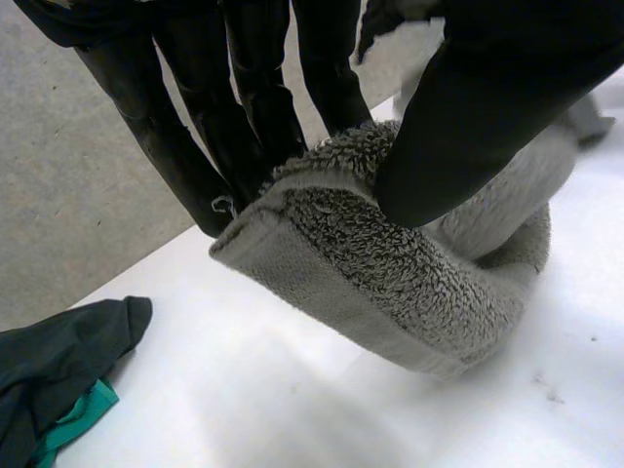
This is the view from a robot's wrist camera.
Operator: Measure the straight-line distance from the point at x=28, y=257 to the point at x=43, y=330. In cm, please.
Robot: roughly 22.1 cm
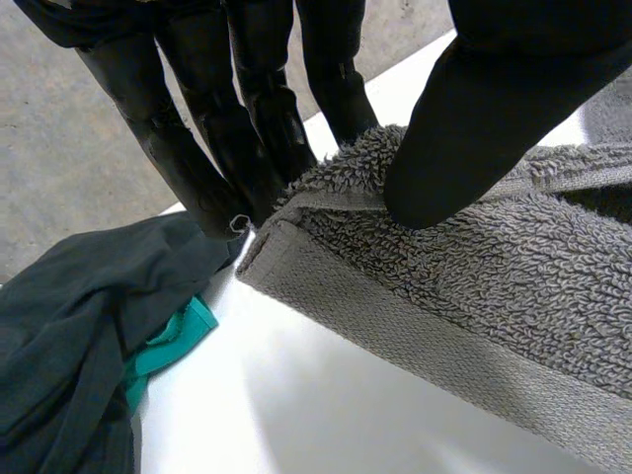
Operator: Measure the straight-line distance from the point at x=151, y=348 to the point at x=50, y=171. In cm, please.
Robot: roughly 38.8 cm
